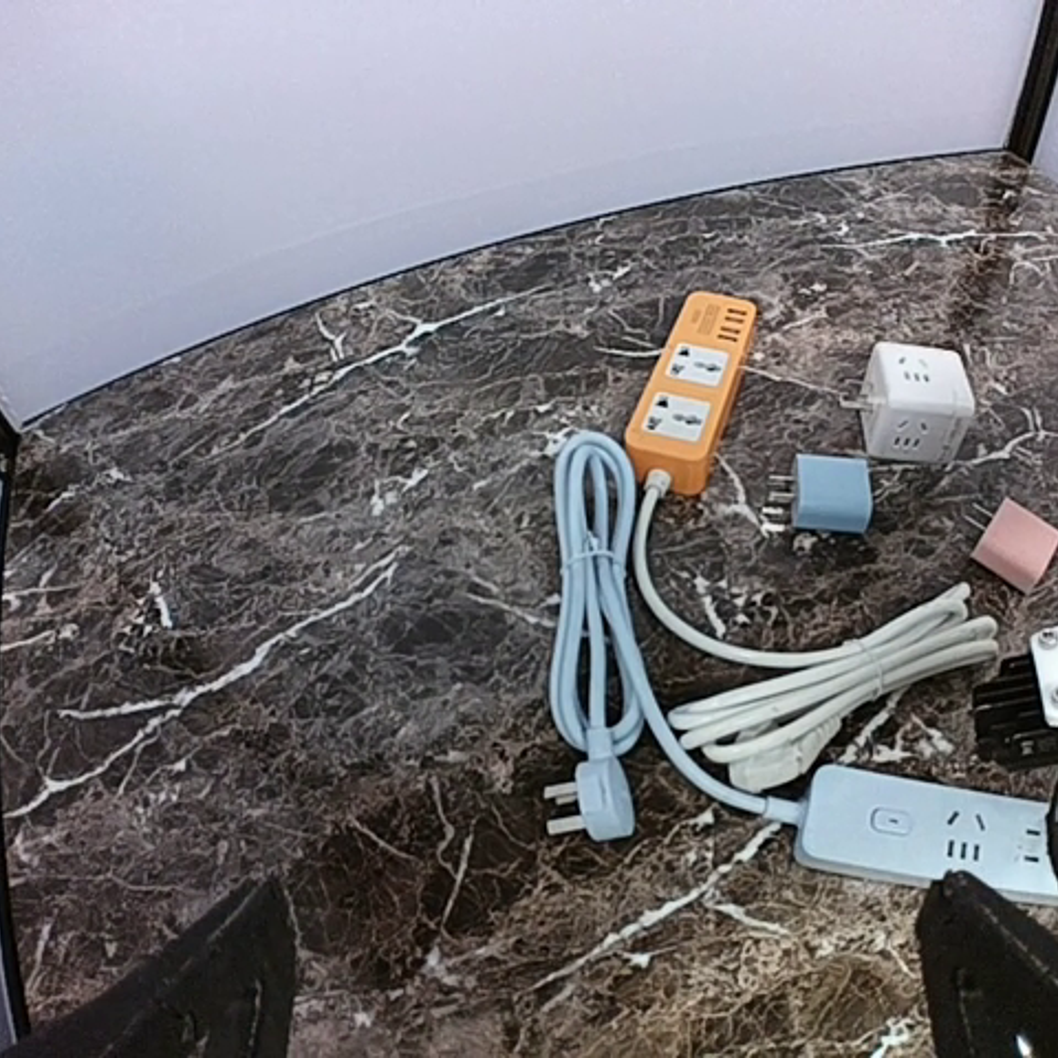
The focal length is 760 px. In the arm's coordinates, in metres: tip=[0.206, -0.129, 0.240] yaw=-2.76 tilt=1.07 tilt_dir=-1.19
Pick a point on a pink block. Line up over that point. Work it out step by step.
Pink block: at (1017, 549)
Spot straight below the gripper: (616, 999)
Error right in the picture ≈ 0.228 m
Error up in the picture ≈ 0.209 m
Picture right, in the arm's axes = (cos(yaw), sin(yaw)) = (cos(-2.76), sin(-2.76)) = (-0.928, -0.372)
Picture up, in the arm's axes = (-sin(yaw), cos(yaw)) = (0.372, -0.928)
Move = error right × picture right + error up × picture up = 0.228 × (-0.928, -0.372) + 0.209 × (0.372, -0.928) = (-0.134, -0.279) m
New position = tip + move = (0.206, -0.129) + (-0.134, -0.279) = (0.072, -0.408) m
Length of the move = √((-0.134)² + (-0.279)²) = 0.310 m
Already lined up (within 0.02 m)? 0.310 ≥ 0.02, so no
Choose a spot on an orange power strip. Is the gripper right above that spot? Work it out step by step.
Orange power strip: at (684, 408)
Spot straight below the gripper: (616, 999)
Error right in the picture ≈ 0.045 m
Error up in the picture ≈ 0.313 m
Picture right, in the arm's axes = (cos(yaw), sin(yaw)) = (cos(-2.76), sin(-2.76)) = (-0.928, -0.372)
Picture up, in the arm's axes = (-sin(yaw), cos(yaw)) = (0.372, -0.928)
Move = error right × picture right + error up × picture up = 0.045 × (-0.928, -0.372) + 0.313 × (0.372, -0.928) = (0.075, -0.307) m
New position = tip + move = (0.206, -0.129) + (0.075, -0.307) = (0.281, -0.436) m
Length of the move = √(0.075² + (-0.307)²) = 0.316 m
Lined up (within 0.02 m)? 0.316 ≥ 0.02, so no
